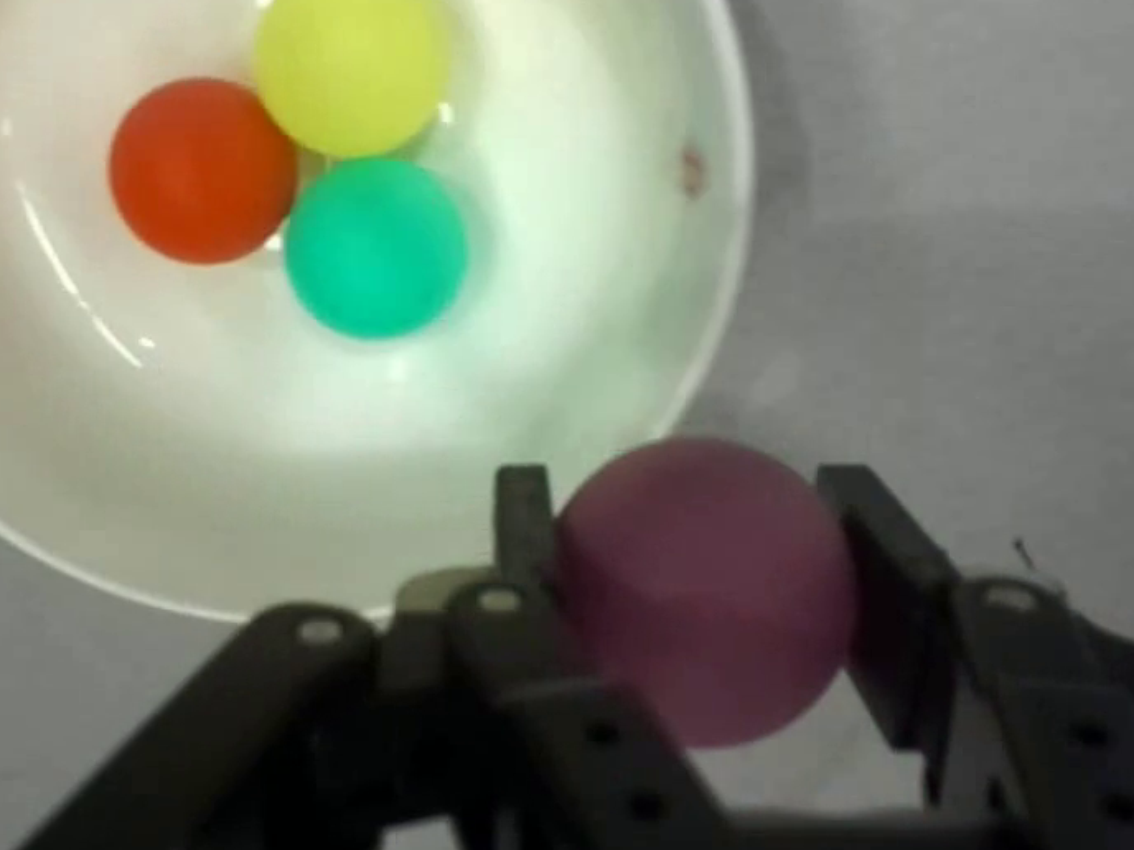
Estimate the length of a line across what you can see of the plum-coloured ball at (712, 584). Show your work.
True size ≈ 3.8 cm
Edge pixels: (601, 473), (822, 694)
Size in pixels = √((822 - 601)² + (694 - 473)²) = 313 px
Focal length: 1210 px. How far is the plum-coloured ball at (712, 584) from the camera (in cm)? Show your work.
Depth = focal length · true size / size in pixels = 1210 · 3.8 / 313 = 14.7 cm
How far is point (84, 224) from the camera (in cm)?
28.0
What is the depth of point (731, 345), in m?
0.291
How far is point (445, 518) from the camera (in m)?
0.259
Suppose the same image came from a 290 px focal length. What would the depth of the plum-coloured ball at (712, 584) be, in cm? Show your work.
Depth = focal length · true size / size in pixels = 290 · 3.8 / 313 = 3.5 cm
